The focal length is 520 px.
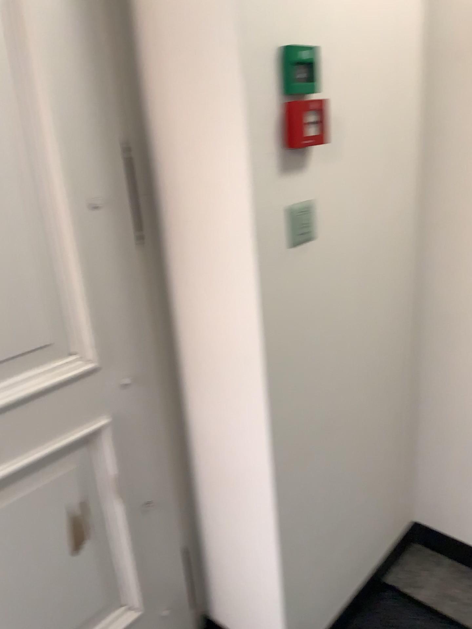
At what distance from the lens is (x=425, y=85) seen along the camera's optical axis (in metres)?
1.38

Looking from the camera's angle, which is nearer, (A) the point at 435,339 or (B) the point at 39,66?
(B) the point at 39,66

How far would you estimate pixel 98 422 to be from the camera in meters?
1.14

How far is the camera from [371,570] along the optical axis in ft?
5.37

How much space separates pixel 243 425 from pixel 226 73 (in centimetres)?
79

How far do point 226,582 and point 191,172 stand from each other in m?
1.20

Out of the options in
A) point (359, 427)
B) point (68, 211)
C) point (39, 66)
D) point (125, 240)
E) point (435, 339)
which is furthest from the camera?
point (435, 339)

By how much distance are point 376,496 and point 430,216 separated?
849 millimetres

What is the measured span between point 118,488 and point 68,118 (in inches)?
32.5

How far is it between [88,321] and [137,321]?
12 centimetres

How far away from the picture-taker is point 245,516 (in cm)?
139

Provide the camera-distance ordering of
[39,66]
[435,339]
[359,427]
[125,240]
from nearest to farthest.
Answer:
1. [39,66]
2. [125,240]
3. [359,427]
4. [435,339]

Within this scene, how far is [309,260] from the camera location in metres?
1.13

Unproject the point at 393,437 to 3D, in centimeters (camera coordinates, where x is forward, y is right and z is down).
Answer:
(159, 48, 39)

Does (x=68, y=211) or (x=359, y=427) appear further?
(x=359, y=427)

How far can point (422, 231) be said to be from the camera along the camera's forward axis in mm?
1539

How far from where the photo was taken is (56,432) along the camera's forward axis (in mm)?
1086

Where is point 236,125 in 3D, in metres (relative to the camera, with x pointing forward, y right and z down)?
(1.01, 0.00, -0.35)

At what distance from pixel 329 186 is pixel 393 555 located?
1315mm

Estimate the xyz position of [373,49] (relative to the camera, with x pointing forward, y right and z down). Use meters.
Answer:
(1.17, 0.31, -0.58)

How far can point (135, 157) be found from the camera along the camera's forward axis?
3.62 ft

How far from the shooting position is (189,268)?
48.1 inches
